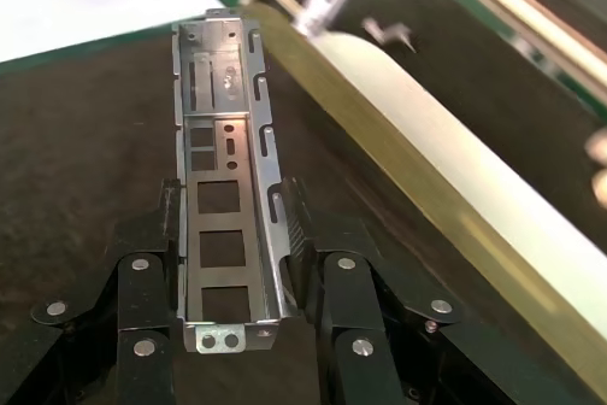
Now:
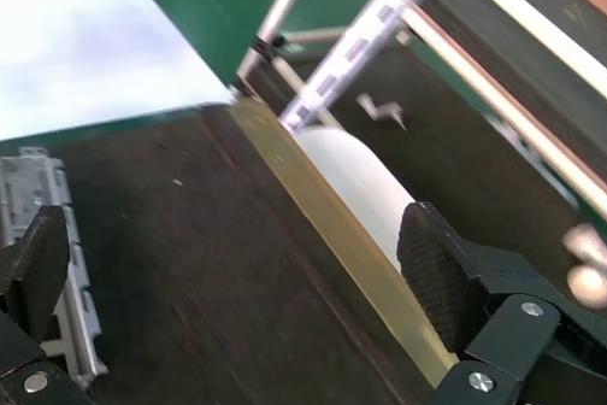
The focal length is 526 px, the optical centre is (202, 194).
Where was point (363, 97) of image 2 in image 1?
[367, 20]
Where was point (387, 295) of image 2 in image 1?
[420, 185]
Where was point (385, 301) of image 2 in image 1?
[419, 190]
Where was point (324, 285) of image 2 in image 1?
[354, 178]
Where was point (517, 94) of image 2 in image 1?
out of view
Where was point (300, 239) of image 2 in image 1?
[324, 136]
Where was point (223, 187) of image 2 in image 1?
hidden
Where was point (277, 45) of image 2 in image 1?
out of view
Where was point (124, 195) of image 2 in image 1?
[138, 105]
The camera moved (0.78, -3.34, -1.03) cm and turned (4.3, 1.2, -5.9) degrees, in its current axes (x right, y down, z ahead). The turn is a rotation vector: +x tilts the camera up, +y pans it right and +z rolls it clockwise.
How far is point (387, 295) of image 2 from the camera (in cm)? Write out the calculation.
Match in image 1: (420, 185)
Lens distortion: small
Corrected for the turn = (420, 185) rotated by (-4.3, -1.2, 5.9) degrees = (406, 246)
Shift in y = 246 − 295 = -49 px
Pixels from centre = 246 − 194 = 52 px
Depth = (focal length × move down − pixels from centre × move ahead) ÷ shift = (526 × (-3.34) − 52 × (-1.03)) ÷ (-49) = (-1756.84 − (-53.56)) ÷ (-49) = -1703.28 ÷ (-49) = 34.8 cm
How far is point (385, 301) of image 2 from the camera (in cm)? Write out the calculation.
Match in image 1: (419, 190)
Lens distortion: small
Corrected for the turn = (419, 190) rotated by (-4.3, -1.2, 5.9) degrees = (404, 251)
Shift in y = 251 − 301 = -50 px
Pixels from centre = 251 − 194 = 57 px
Depth = (focal length × move down − pixels from centre × move ahead) ÷ shift = (526 × (-3.34) − 57 × (-1.03)) ÷ (-50) = (-1756.84 − (-58.71)) ÷ (-50) = -1698.13 ÷ (-50) = 34.0 cm
